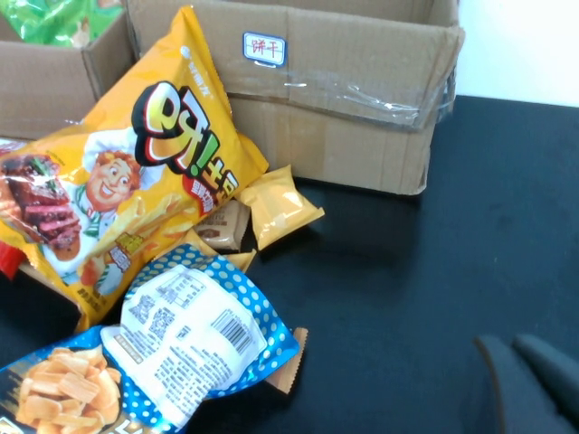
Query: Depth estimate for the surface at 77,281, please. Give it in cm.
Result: 42.2cm from the camera.
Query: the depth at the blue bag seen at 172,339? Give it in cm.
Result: It's about 39.2cm away.
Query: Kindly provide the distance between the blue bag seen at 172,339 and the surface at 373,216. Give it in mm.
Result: Roughly 246mm.
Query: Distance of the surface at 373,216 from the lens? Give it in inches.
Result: Maybe 21.5in.
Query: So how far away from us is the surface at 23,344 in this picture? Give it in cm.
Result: Close to 45.6cm.
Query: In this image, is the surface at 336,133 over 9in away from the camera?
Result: yep
